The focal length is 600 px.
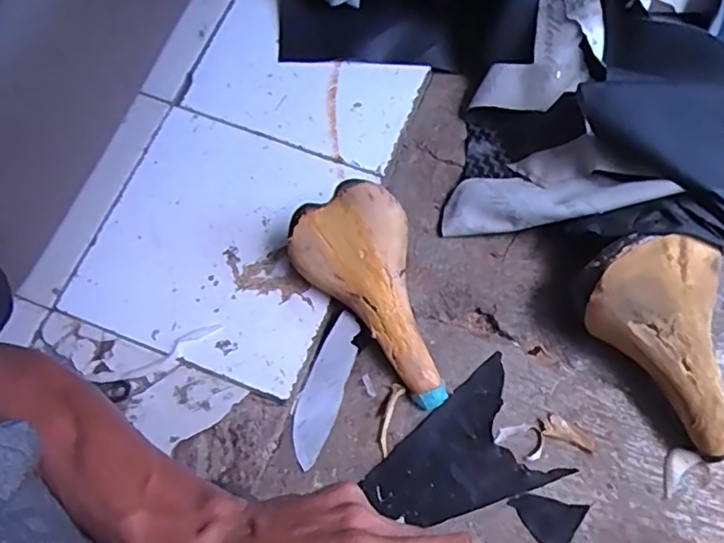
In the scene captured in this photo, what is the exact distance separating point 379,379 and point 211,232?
26.5 centimetres

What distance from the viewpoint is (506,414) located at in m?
0.647

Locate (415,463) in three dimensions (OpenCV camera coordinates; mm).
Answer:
(57, 205, 636)

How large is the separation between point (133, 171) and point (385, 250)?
0.340 metres

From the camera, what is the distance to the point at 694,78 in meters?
0.669

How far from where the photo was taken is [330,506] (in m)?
0.291

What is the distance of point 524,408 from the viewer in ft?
2.138

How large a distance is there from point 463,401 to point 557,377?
11.1cm

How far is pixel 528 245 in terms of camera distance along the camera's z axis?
2.345 ft

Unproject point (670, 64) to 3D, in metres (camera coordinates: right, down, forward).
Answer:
(0.349, -0.234, 0.673)

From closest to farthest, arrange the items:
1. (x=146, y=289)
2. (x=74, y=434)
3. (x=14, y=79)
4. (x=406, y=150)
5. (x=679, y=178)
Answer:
(x=74, y=434) → (x=14, y=79) → (x=679, y=178) → (x=146, y=289) → (x=406, y=150)

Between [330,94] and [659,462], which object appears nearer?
[659,462]

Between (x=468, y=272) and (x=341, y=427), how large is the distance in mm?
233

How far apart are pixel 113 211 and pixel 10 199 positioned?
0.130m

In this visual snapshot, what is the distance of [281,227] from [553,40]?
401 mm

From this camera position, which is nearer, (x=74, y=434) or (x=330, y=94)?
(x=74, y=434)

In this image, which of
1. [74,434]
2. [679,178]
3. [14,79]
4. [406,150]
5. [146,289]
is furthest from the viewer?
[406,150]

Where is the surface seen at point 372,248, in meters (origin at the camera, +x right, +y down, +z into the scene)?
(0.011, -0.024, 0.641)

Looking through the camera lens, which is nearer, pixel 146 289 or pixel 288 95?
pixel 146 289

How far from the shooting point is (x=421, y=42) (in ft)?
2.610

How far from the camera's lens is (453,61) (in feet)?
2.614

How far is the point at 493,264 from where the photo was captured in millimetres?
712

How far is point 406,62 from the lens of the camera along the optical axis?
0.796 meters
